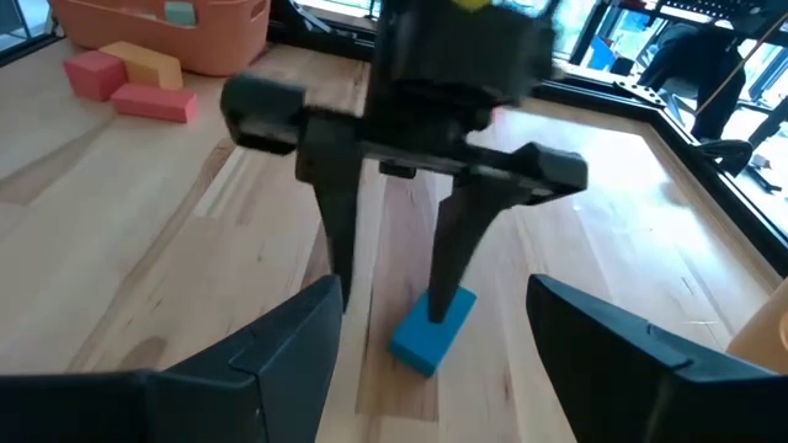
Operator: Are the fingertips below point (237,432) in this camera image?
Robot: No
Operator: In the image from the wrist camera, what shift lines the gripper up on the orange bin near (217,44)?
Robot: Left: 194mm, then up: 82mm
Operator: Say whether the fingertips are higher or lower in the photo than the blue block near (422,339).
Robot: Higher
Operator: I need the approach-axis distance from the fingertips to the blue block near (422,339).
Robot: 90mm
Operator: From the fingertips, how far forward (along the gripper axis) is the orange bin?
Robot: 334mm
